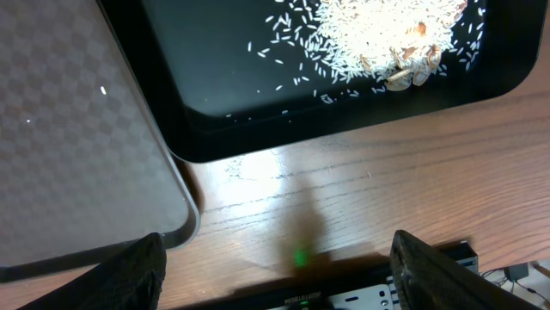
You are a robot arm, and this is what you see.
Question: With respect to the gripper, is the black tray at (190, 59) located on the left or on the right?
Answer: Left.

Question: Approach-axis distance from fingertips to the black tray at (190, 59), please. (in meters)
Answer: 0.164 m.

